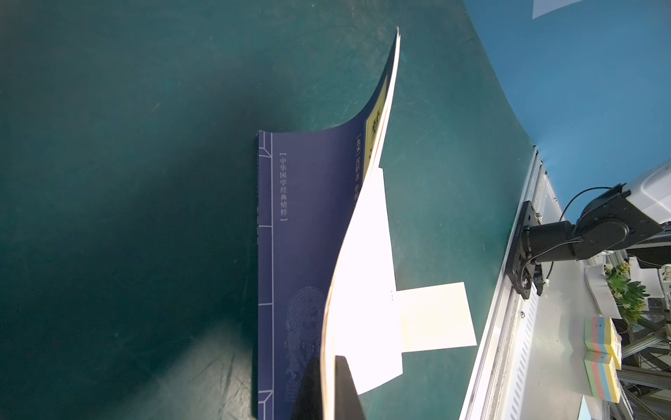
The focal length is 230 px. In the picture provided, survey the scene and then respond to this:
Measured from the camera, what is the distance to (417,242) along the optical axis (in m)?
0.252

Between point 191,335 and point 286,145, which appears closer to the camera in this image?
point 191,335

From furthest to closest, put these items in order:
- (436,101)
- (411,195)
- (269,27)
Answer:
(436,101) > (411,195) > (269,27)

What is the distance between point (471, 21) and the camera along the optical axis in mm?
441

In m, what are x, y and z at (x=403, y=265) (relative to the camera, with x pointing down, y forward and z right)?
(0.048, 0.234, 0.071)

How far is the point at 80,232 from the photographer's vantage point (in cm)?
11.3

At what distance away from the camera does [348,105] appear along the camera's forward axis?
22.5cm

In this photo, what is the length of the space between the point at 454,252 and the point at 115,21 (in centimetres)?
34.8

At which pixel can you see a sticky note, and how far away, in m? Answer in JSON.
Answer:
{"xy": [435, 315], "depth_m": 0.230}

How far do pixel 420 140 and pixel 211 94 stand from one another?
22.7 centimetres

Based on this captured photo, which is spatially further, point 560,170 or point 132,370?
point 560,170

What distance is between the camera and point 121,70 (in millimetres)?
132

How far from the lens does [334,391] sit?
69mm

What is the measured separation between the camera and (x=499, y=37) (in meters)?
0.442

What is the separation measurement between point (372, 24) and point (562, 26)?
38.9 centimetres

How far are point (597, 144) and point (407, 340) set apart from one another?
23.10 inches

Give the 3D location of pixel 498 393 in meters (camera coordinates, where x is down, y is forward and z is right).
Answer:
(0.209, 0.293, 0.208)

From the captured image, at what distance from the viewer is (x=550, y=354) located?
1.316 feet
